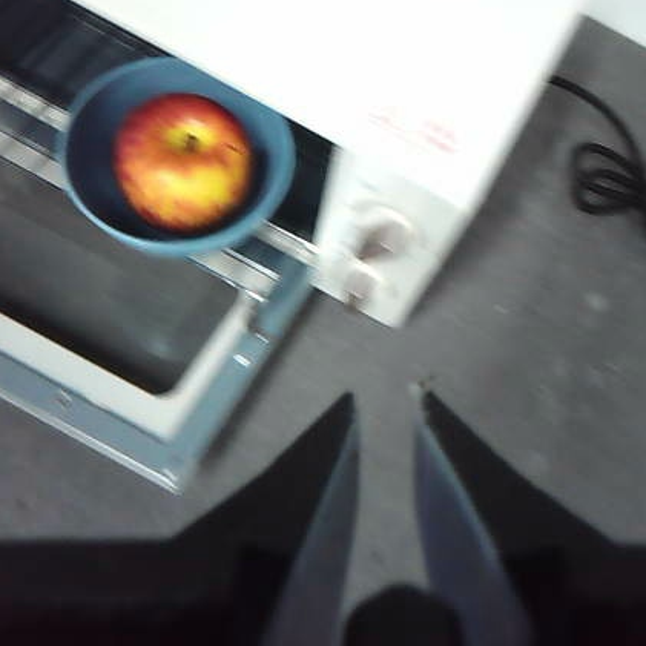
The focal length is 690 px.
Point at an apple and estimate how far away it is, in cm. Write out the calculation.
Pixel: (181, 161)
Opposite edges: (155, 99), (211, 225)
Apparent size = sqrt((211 - 155)**2 + (225 - 99)**2) = 138 px
Physical size ~ 7.4 cm
Depth = focal length * physical size / apparent size = 690 * 7.4 / 138 = 37.0 cm
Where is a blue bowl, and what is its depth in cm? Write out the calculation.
Pixel: (98, 109)
Opposite edges: (70, 107), (270, 214)
Apparent size = sqrt((270 - 70)**2 + (214 - 107)**2) = 227 px
Physical size ~ 11.9 cm
Depth = focal length * physical size / apparent size = 690 * 11.9 / 227 = 36.2 cm
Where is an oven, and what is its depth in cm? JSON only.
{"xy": [402, 46], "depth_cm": 33.7}
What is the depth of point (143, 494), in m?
0.428
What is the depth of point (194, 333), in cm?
47.3
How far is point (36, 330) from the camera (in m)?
0.452
